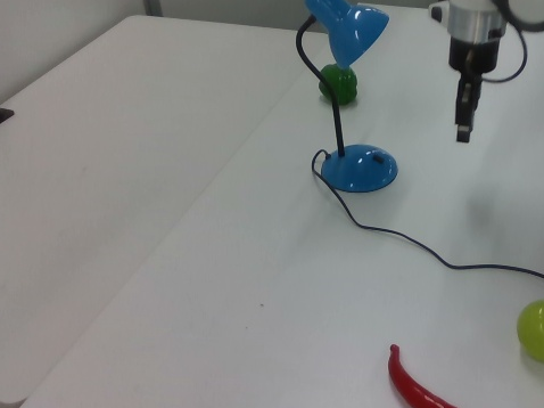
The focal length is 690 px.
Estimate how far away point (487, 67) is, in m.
1.047
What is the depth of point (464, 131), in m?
1.111
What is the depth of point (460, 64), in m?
1.049
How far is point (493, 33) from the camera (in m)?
1.009
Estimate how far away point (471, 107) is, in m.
1.050
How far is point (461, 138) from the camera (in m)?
1.122
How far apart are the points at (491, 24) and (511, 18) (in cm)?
9.5
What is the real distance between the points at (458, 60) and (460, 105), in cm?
6.7
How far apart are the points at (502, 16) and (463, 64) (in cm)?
8.9
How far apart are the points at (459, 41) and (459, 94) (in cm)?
8.5
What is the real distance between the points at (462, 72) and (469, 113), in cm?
6.3
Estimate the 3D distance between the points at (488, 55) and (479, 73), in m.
0.030
